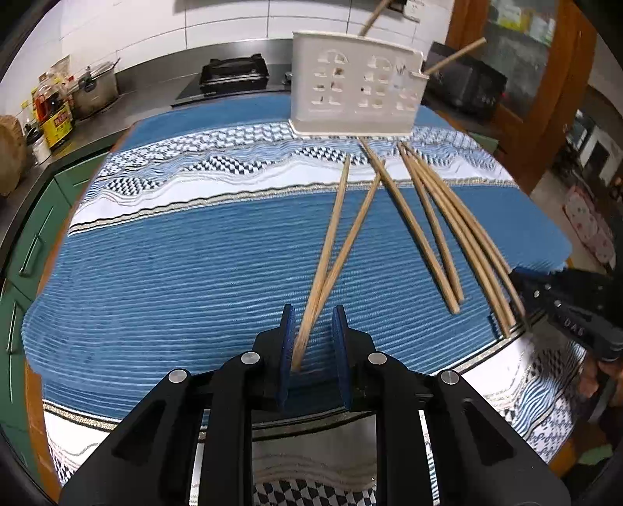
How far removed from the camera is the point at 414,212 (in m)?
0.222

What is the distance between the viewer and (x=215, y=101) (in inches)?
15.49

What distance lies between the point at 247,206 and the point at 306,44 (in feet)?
0.646

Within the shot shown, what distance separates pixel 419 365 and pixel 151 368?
179mm

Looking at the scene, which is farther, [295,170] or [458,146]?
[458,146]

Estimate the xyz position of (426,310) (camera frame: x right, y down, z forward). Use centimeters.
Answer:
(8.4, 4.4, 16.1)

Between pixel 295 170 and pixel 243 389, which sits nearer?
pixel 243 389

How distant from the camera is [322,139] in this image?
29.0cm

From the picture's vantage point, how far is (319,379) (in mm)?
131

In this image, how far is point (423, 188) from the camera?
0.237 metres

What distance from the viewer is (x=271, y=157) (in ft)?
0.832

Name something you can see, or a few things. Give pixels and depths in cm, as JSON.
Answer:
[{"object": "white perforated plastic utensil holder", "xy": [356, 86], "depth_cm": 24.5}, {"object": "blue striped woven cloth", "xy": [175, 273], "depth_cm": 16.1}]

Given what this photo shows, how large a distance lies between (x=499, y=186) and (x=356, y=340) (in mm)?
361

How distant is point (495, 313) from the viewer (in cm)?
15.8

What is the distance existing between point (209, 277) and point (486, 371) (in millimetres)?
226

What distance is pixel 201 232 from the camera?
0.606ft

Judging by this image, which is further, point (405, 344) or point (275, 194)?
point (275, 194)

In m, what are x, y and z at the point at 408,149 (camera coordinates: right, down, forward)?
(0.130, -0.141, 0.292)
